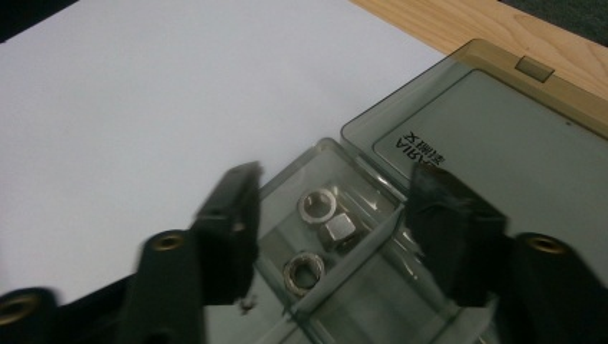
The distance between the lens and pixel 445,125 is 187 millimeters.
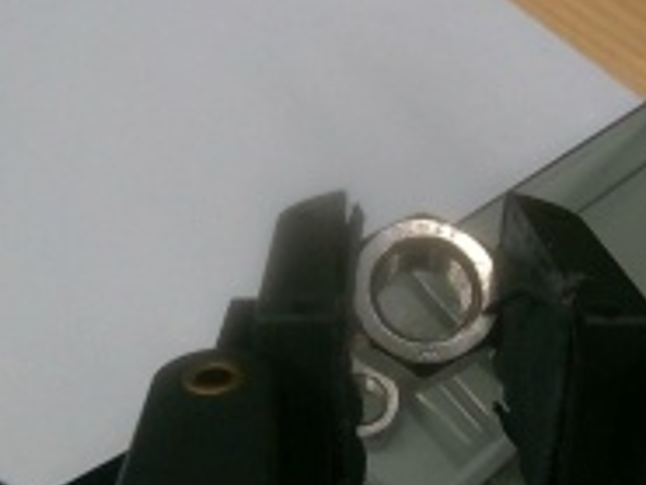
The distance between the lens and pixel 75,169 is 267 millimeters.
